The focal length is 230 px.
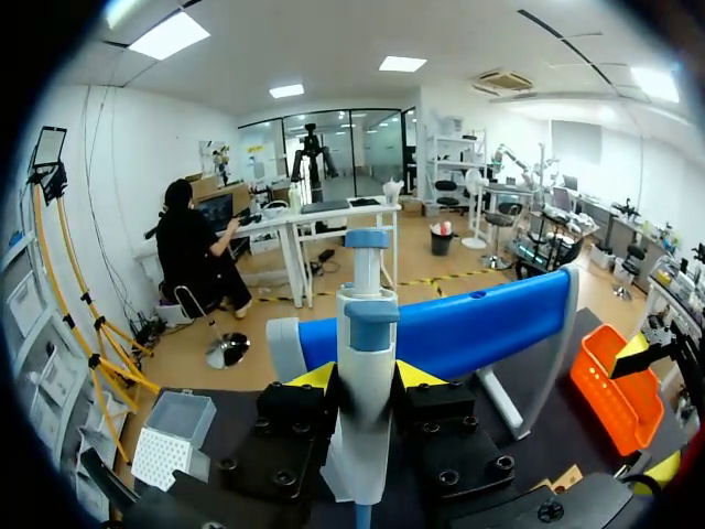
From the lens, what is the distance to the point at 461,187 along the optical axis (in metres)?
3.867

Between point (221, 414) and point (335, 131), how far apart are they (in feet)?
18.950

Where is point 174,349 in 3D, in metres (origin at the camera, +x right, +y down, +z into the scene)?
(-1.600, 0.624, 1.425)

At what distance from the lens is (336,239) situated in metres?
3.195

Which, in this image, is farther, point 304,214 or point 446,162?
point 446,162

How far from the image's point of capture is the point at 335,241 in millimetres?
3130

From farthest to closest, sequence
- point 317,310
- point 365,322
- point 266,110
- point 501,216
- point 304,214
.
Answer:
point 266,110, point 501,216, point 317,310, point 304,214, point 365,322

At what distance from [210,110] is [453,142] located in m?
4.738

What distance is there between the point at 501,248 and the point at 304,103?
199.85 inches

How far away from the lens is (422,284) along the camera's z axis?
2087 millimetres

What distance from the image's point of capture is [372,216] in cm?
384.7

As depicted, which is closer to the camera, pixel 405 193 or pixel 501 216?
pixel 501 216

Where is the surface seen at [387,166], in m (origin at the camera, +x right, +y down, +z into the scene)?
(0.578, -2.685, 5.300)

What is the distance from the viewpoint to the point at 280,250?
3.003 metres

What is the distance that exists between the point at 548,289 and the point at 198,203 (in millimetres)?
2198

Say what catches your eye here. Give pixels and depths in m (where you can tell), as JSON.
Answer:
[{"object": "pipette stand", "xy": [475, 326], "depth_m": 0.161}, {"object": "white tip box", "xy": [171, 441]}]

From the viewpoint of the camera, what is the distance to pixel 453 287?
2.029 m

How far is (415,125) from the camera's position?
423.1cm
